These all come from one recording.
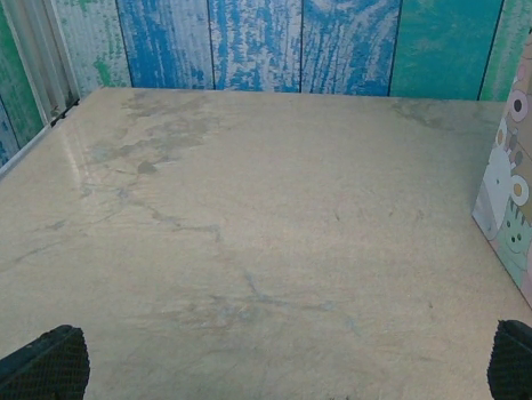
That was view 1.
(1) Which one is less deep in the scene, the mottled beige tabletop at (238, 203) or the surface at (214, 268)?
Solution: The surface at (214, 268)
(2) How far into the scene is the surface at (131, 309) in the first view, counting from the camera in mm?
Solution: 250 millimeters
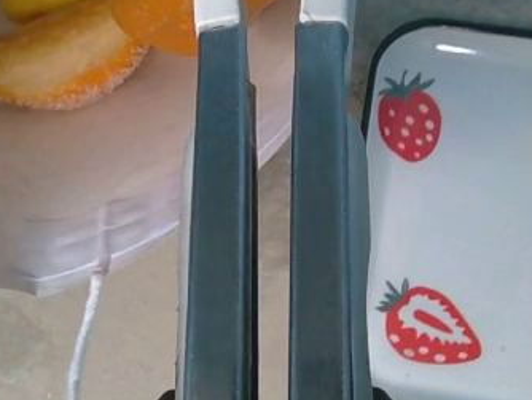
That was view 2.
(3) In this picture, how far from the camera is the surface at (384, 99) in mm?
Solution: 424 millimeters
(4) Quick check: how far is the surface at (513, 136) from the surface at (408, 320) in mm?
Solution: 143 millimeters
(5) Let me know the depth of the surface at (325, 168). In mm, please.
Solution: 80 millimeters
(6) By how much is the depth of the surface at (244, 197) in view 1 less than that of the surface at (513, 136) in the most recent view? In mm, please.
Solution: 89 millimeters
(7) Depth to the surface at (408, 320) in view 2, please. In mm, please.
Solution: 389 millimeters
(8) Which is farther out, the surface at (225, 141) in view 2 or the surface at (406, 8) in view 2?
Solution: The surface at (406, 8) in view 2
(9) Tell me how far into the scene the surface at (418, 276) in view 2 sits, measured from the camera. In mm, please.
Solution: 396 millimeters
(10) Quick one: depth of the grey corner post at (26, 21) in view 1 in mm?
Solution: 441 millimeters
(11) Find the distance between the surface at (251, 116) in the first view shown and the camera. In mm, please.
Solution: 428 millimeters
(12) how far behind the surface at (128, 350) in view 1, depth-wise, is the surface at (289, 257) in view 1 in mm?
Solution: 49 millimeters
